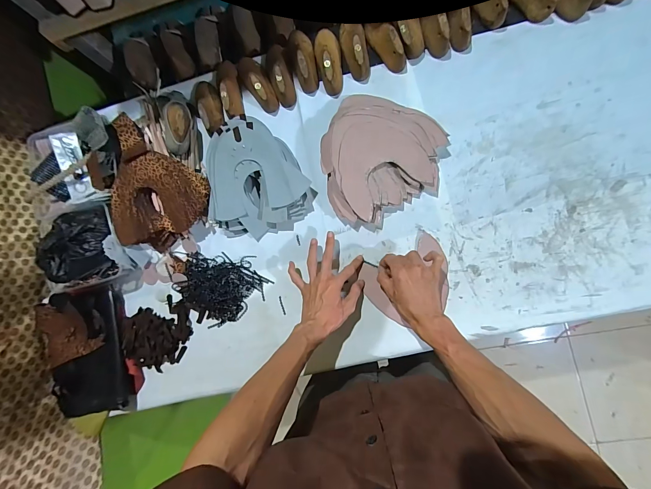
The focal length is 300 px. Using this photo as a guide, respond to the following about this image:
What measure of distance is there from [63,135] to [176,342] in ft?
1.644

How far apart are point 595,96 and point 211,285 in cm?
82.3

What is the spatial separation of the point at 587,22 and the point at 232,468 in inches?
36.46

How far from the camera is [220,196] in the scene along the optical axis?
60.1 cm

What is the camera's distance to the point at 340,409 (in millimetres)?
462

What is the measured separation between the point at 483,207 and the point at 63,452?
1.046m

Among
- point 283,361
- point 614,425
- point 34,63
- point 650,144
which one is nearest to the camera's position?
point 283,361

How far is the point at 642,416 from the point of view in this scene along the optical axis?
1143 mm

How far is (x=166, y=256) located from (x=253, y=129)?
1.075 ft

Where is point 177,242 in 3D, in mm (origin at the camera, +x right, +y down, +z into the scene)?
(-320, -5, 656)

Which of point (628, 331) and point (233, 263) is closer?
point (233, 263)

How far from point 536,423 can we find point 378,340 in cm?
28.6

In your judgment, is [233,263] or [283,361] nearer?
[283,361]

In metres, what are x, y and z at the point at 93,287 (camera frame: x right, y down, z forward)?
(-0.495, 0.092, 0.644)

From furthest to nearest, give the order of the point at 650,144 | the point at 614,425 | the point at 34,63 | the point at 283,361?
the point at 614,425, the point at 34,63, the point at 650,144, the point at 283,361

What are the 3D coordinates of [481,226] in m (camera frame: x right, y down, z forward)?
(0.298, -0.035, 0.575)

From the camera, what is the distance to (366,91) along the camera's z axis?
62.7 cm

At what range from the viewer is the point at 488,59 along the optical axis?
60.3cm

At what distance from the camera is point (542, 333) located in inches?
50.18

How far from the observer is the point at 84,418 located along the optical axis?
0.640 meters

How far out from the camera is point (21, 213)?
0.693 meters

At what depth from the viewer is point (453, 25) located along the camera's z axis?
580 mm

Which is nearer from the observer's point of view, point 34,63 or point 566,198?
point 566,198
